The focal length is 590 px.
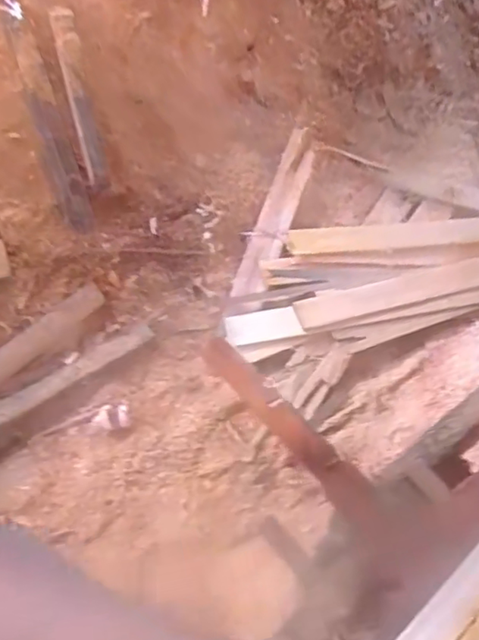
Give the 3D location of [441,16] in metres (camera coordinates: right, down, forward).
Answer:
(0.721, -1.088, 2.112)

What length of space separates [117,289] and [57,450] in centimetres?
47.9

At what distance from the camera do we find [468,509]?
2.624 ft

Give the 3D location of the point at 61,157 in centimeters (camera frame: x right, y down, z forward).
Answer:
(-53.2, -48.3, 171.2)

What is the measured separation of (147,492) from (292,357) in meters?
0.515

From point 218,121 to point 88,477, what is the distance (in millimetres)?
1148

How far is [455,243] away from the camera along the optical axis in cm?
179.3

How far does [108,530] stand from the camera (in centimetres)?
137.8

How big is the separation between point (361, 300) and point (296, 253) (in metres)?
0.242

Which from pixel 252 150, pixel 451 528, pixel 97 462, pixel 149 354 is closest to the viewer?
pixel 451 528

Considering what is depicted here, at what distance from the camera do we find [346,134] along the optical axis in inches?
77.69

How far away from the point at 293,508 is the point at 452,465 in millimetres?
522

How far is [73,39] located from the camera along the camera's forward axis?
5.626 ft

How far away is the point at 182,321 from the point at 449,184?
101.5 centimetres

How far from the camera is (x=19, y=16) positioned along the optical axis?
5.536ft

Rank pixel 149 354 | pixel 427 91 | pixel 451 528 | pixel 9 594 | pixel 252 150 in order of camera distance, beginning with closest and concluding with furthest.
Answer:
pixel 9 594
pixel 451 528
pixel 149 354
pixel 252 150
pixel 427 91

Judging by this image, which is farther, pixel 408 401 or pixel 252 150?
pixel 252 150

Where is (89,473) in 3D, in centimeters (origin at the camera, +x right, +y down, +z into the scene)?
(-37.2, 37.6, 143.7)

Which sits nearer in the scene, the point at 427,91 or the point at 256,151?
the point at 256,151

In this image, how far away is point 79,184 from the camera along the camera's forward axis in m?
1.722

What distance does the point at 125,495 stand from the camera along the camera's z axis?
141.3cm

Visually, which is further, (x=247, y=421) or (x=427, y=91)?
(x=427, y=91)

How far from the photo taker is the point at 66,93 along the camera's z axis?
68.17 inches
